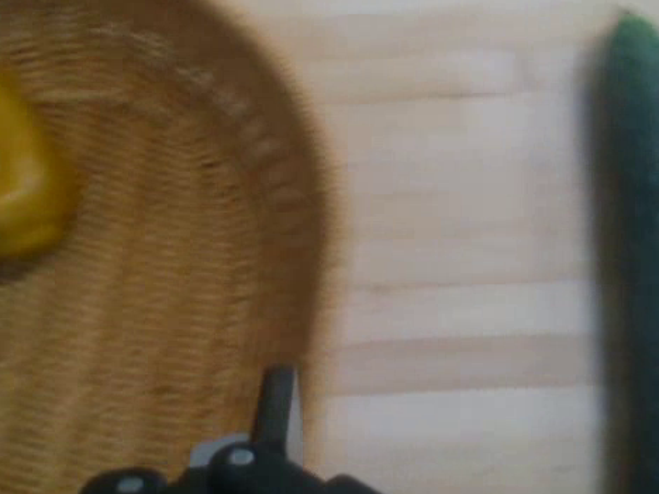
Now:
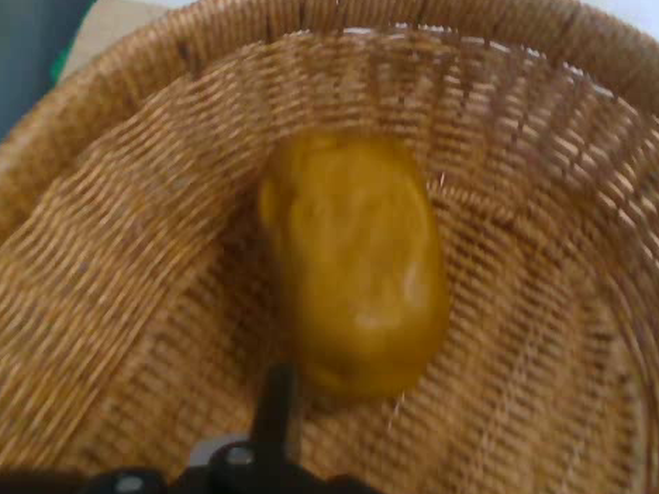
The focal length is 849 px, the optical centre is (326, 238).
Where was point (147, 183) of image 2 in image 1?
out of view
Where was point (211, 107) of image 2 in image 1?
out of view
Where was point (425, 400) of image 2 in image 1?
[95, 240]
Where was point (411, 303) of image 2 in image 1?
[29, 176]
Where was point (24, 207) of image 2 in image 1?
out of view
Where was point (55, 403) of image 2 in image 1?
out of view
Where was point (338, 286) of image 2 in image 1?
out of view
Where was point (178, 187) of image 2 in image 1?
out of view
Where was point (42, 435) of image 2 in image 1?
out of view
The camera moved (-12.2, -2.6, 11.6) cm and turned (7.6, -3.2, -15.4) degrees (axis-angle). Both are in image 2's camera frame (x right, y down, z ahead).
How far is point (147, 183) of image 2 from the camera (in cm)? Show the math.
In image 1: out of view, so can't triangulate
Estimated depth: about 28.9 cm
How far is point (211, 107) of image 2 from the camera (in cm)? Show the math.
In image 1: out of view, so can't triangulate
Estimated depth: about 28.9 cm
